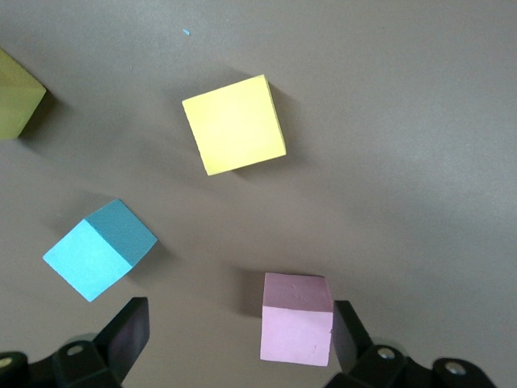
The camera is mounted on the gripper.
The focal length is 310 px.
(1) The yellow block at pixel (232, 119) and the light blue block at pixel (107, 244): which one is nearer to the camera?
Solution: yellow block
(2) Confirm or deny: the yellow block at pixel (232, 119) is wider than 4 cm.
Solution: Yes.
(3) Where along the depth axis is the pink block at pixel (296, 306), counting from the camera? Answer in cm. Digits only.
Solution: 28.1
